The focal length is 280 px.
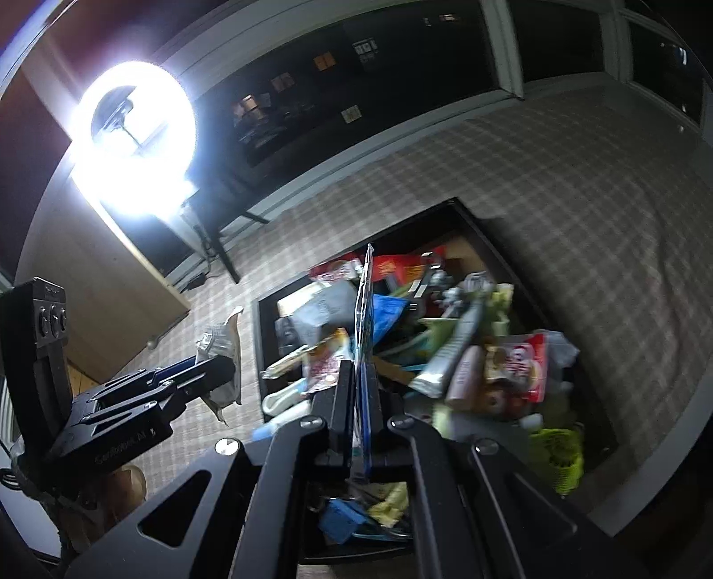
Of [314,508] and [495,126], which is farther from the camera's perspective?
[495,126]

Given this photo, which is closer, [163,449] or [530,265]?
[530,265]

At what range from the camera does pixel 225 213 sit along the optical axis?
547mm

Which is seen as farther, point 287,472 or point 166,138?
point 166,138

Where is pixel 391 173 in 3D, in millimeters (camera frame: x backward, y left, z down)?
(-485, -69, -238)

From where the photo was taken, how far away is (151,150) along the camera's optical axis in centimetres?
34.1

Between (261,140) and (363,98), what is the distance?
22.5cm

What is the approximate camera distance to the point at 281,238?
1.684 ft

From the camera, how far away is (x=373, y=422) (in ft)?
0.26

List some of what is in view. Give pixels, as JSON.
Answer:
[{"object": "flat blue-and-white card package", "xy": [363, 311]}, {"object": "bright ring light", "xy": [134, 137]}, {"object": "box", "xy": [490, 231]}]

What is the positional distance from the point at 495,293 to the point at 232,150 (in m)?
0.55

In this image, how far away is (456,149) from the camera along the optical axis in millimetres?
452

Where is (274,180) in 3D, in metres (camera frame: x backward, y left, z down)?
(-0.542, 0.178, -0.254)

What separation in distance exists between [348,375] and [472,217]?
287 mm

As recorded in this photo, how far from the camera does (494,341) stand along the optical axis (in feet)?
0.70

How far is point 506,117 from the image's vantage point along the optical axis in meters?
0.46

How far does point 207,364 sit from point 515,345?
0.24m

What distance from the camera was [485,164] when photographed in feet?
1.33
